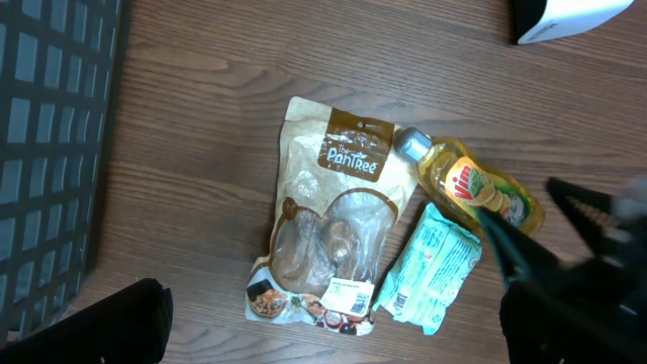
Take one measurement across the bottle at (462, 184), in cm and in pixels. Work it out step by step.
True size ≈ 16.5 cm
Edges: (396, 136), (533, 235)
Size in pixels = sqrt((533 - 396)^2 + (235 - 136)^2) = 169 px
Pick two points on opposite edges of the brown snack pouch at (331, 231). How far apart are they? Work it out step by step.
True size ≈ 21.7 cm
Edges: (312, 323), (357, 117)
Size in pixels = sqrt((357 - 312)^2 + (323 - 117)^2) = 211 px
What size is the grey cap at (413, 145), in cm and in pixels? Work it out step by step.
True size ≈ 3.1 cm
Edges: (399, 135), (425, 154)
Size in pixels = sqrt((425 - 399)^2 + (154 - 135)^2) = 32 px
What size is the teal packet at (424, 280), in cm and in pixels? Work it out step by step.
True size ≈ 11.8 cm
Edges: (402, 320), (457, 225)
Size in pixels = sqrt((457 - 402)^2 + (320 - 225)^2) = 110 px
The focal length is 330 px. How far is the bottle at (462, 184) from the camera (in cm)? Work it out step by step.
Depth = focal length * true size / size in pixels = 330 * 16.5 / 169 = 32.2 cm
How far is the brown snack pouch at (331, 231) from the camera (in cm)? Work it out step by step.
Depth = focal length * true size / size in pixels = 330 * 21.7 / 211 = 33.9 cm
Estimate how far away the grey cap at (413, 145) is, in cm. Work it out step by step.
Depth = focal length * true size / size in pixels = 330 * 3.1 / 32 = 32.0 cm
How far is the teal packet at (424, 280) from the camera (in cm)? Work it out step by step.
Depth = focal length * true size / size in pixels = 330 * 11.8 / 110 = 35.4 cm
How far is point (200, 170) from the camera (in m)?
0.340
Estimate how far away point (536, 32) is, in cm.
32.2
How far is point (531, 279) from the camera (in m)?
0.224
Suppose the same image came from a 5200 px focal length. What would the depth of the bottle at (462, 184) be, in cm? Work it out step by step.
Depth = focal length * true size / size in pixels = 5200 * 16.5 / 169 = 507.7 cm
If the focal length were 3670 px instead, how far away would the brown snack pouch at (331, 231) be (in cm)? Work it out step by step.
Depth = focal length * true size / size in pixels = 3670 * 21.7 / 211 = 377.4 cm
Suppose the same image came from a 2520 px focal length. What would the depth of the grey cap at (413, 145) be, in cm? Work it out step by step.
Depth = focal length * true size / size in pixels = 2520 * 3.1 / 32 = 244.1 cm
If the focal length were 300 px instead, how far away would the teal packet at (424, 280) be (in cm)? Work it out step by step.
Depth = focal length * true size / size in pixels = 300 * 11.8 / 110 = 32.2 cm
